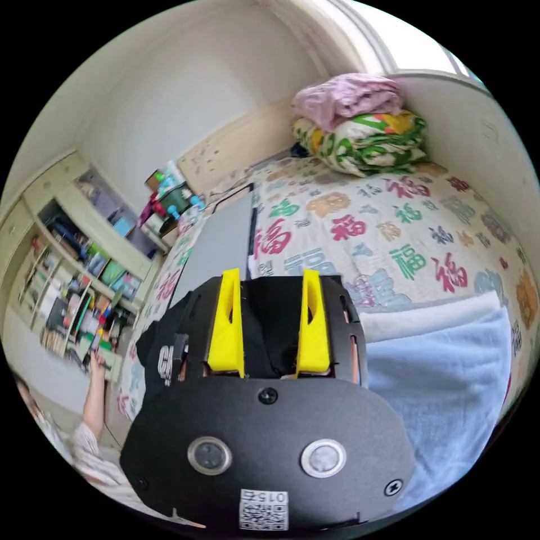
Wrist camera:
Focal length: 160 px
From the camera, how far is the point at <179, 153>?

~173.0 centimetres

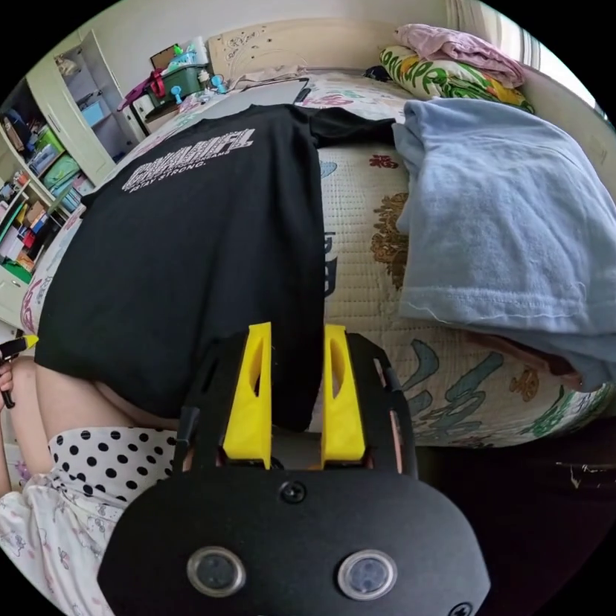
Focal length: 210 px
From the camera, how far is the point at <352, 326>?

~21.5 centimetres

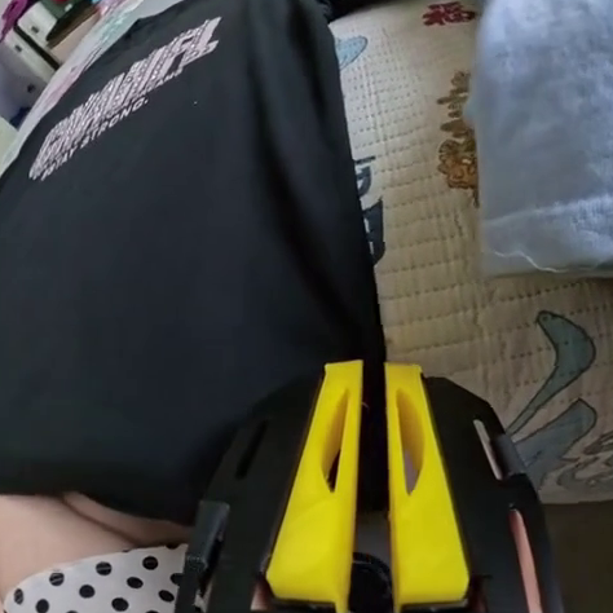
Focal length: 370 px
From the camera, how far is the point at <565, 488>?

~20.4 centimetres

